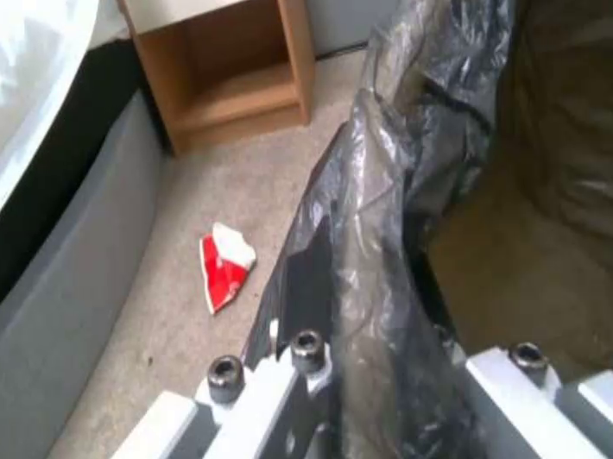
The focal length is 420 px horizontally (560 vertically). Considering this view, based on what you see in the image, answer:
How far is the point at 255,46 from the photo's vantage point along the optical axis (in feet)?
4.449

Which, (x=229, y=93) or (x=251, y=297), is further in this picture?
(x=229, y=93)

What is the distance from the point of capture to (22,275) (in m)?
0.703

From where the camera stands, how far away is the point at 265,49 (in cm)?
135.8

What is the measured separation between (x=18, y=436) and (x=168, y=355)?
0.781ft

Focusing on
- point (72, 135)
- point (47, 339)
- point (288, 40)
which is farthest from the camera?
point (288, 40)

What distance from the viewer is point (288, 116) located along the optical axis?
3.864 ft

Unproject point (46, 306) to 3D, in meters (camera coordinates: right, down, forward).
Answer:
(-0.432, 0.096, 0.707)

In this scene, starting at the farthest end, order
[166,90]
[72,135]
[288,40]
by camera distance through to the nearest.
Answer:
[166,90] → [288,40] → [72,135]

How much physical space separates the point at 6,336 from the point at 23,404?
0.280 feet

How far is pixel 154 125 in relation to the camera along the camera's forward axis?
46.72 inches

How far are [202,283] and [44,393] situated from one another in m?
0.304

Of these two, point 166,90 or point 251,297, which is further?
point 166,90

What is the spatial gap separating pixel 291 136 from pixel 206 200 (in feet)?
0.862

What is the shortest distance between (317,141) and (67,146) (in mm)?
564

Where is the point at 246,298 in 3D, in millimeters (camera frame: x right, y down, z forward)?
(-114, 98, 816)

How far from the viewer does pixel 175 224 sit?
3.353 feet

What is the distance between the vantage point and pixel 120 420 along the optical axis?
0.714 meters

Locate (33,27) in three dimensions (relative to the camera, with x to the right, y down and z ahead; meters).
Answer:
(-0.443, -0.247, 0.688)

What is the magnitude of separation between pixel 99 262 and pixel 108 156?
0.188m

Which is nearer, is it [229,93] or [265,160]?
[265,160]

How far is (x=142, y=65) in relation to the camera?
1.104m

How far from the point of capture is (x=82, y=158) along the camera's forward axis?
865mm
